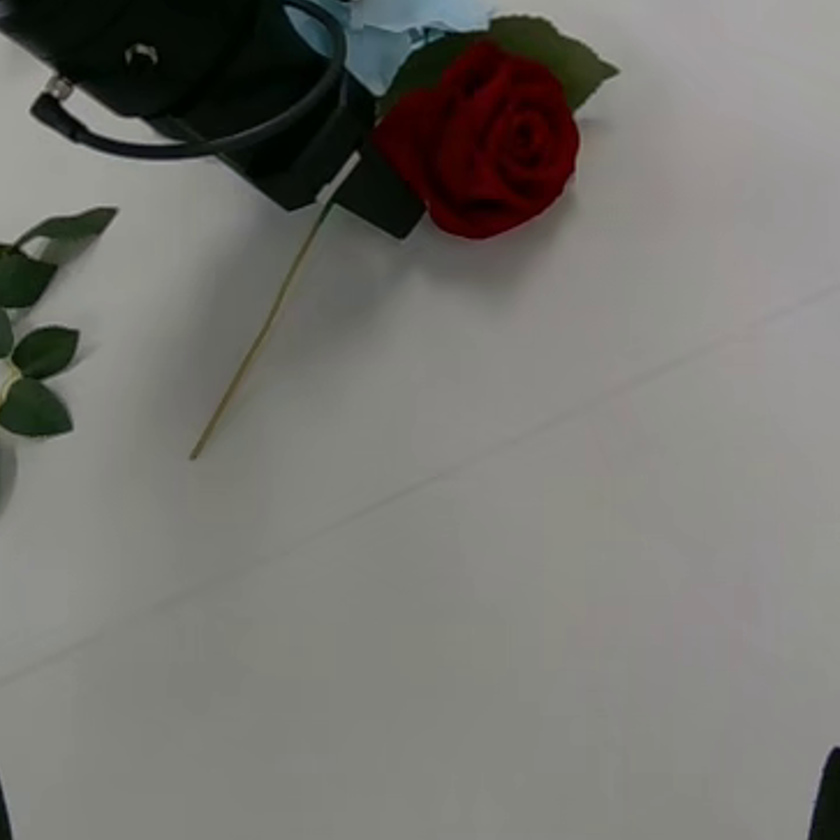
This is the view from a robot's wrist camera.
Q: Does a 4 centimeters opening suffice to grasp the red rose located at <494, 140> across its width?
A: No
Q: Distance from camera: which is greater, the red rose located at <494, 140> or the stem located at <285, 285>?
A: The stem
